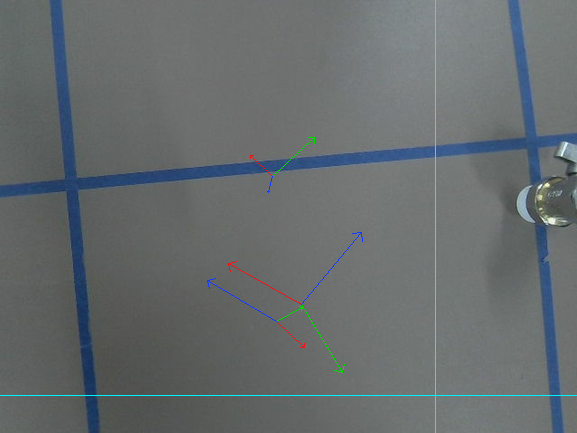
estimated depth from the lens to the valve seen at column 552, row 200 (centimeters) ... 32.3
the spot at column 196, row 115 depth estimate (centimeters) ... 36.2
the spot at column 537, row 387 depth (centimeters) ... 37.0
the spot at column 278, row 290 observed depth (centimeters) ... 36.4
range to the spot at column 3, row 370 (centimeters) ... 35.6
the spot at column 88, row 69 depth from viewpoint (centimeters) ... 35.9
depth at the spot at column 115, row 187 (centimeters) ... 36.0
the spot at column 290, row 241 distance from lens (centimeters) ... 36.4
